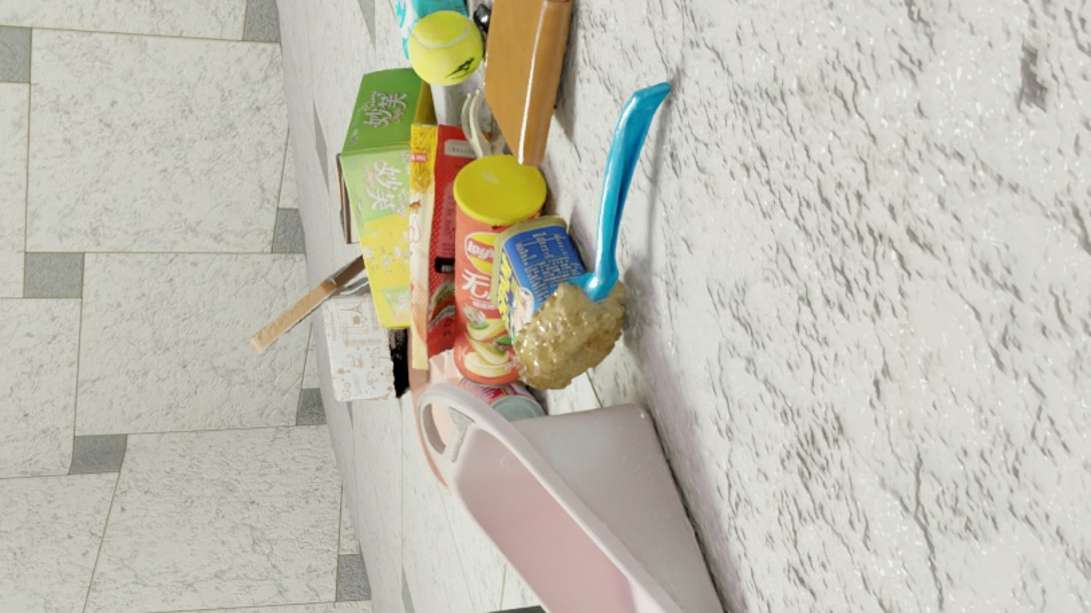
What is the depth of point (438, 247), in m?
1.046
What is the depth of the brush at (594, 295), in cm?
75.5
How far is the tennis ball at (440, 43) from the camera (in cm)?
106.8
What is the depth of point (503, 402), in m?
1.070
